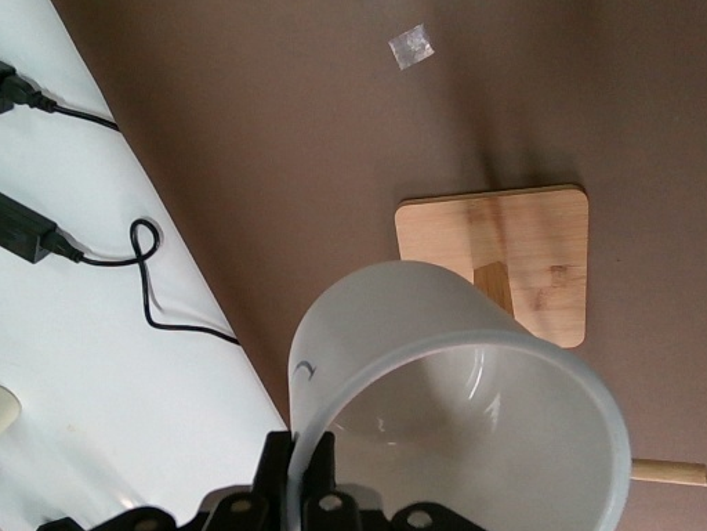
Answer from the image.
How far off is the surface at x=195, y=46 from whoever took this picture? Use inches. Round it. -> It's about 18 in away.
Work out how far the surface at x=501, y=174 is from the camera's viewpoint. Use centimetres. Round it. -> The depth is 45 cm.
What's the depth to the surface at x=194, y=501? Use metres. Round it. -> I'd say 0.79 m.
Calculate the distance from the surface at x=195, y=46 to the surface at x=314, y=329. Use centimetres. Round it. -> 36 cm
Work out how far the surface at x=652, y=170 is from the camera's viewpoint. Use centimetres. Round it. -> 43 cm from the camera.
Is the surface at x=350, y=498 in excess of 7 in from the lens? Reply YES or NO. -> NO
